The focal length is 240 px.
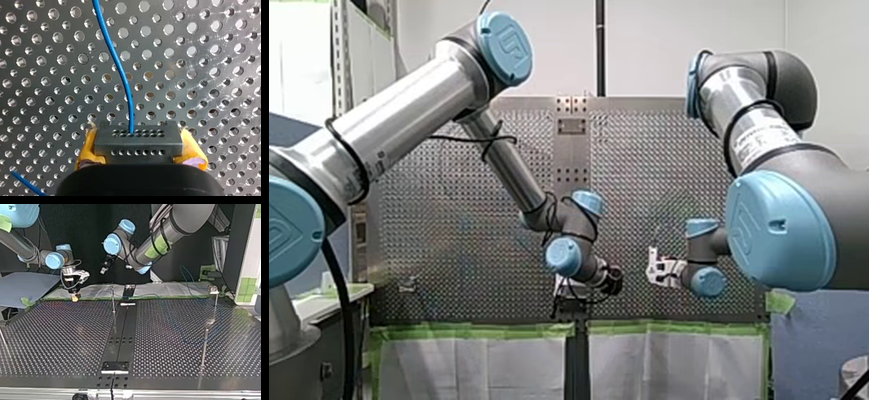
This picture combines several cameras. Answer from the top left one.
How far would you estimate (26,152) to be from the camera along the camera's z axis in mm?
275

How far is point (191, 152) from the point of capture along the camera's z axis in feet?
0.376

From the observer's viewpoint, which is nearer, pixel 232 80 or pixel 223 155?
pixel 232 80

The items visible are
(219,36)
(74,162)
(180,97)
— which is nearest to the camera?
(219,36)

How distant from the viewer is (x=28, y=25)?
226 mm

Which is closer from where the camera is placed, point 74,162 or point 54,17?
point 54,17

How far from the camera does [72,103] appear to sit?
24.7 cm

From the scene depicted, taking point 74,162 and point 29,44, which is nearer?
point 29,44

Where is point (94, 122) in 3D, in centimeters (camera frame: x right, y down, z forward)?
(-3.7, 2.6, 25.2)

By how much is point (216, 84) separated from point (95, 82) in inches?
4.48

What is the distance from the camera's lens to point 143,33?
0.718 feet

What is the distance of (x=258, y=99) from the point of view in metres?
0.229

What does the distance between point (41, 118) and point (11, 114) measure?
0.033m

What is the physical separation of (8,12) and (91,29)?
75 mm

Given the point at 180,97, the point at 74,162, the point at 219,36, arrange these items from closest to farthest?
the point at 219,36, the point at 180,97, the point at 74,162

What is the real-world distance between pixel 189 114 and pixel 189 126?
1.3 cm

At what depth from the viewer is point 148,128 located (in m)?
0.126

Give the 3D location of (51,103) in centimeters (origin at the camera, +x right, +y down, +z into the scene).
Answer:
(-8.1, 0.6, 25.1)

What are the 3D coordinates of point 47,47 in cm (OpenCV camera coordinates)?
(-7.8, -4.6, 23.1)

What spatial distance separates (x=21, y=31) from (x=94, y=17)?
0.069 meters

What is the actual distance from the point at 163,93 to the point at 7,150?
0.184m

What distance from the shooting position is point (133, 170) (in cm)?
8.0

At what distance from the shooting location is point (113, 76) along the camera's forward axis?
234 millimetres
